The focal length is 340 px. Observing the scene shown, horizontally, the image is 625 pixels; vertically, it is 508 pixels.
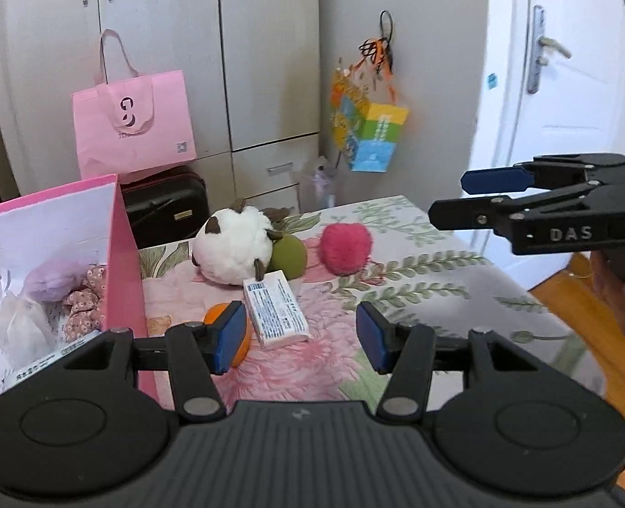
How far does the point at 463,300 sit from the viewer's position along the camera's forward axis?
32.6cm

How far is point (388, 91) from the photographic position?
0.764m

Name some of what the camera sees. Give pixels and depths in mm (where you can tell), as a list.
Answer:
- fuzzy pink ball (347,249): 341 mm
- floral-covered bed (408,276): 354 mm
- open pink cardboard box (125,240)

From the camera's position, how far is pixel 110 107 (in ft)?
2.244

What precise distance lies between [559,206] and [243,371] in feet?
0.805

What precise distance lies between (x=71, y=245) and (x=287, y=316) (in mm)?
262

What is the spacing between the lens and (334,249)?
1.130 feet

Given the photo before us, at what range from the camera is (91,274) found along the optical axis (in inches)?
10.76

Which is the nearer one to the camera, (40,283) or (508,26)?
(40,283)

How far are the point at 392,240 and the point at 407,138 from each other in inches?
19.73

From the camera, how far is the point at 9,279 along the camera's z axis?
289 mm

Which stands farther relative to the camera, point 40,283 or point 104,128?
point 104,128

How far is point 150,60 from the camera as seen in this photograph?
738mm

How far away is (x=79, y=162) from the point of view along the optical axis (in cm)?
66.7

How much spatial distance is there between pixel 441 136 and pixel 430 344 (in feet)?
2.376

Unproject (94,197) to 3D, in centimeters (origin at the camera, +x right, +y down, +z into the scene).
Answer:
(-23.0, -5.7, 30.1)

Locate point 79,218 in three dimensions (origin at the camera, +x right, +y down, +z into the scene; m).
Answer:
(-0.254, -0.034, 0.305)

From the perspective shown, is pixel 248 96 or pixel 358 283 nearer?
pixel 358 283
